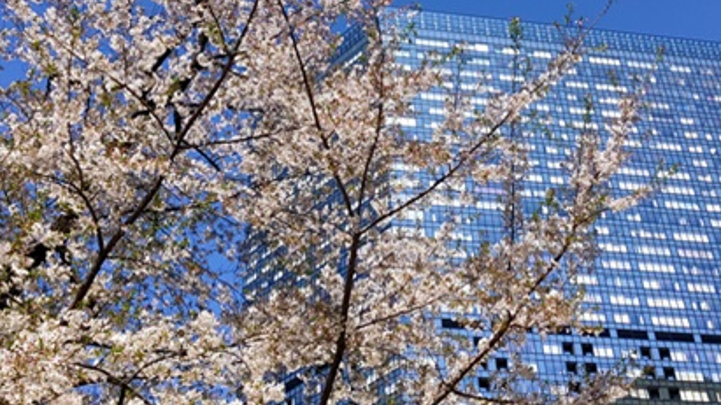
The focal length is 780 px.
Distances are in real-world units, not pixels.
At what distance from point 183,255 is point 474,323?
321 cm

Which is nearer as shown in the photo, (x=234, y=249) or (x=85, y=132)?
(x=85, y=132)

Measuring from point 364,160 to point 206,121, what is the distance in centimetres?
258

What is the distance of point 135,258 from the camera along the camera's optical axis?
8084 mm

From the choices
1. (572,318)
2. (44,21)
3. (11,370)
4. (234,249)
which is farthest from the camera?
(234,249)

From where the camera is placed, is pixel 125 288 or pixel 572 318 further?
pixel 125 288

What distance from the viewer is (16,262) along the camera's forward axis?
5.87 m

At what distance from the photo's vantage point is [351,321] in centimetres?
649

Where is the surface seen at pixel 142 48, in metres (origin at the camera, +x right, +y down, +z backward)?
(-2.12, -1.52, -7.76)

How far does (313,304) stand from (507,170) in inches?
82.9

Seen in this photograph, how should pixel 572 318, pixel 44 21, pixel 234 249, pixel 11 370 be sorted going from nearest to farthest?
1. pixel 11 370
2. pixel 572 318
3. pixel 44 21
4. pixel 234 249

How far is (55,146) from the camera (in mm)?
6238

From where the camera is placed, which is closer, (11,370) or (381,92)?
(11,370)

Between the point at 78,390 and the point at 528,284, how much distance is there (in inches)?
154

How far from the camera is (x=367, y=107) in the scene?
6.43m

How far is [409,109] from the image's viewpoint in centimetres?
708

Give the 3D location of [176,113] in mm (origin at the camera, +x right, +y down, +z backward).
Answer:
(-1786, -876, -7717)

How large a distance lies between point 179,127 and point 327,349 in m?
2.37

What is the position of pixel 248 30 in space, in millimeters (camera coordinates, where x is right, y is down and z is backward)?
(-994, -1535, -6997)

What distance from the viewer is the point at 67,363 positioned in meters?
5.11

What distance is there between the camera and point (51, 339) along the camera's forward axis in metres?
5.03

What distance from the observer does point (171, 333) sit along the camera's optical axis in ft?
21.0

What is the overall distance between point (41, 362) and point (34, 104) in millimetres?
3269
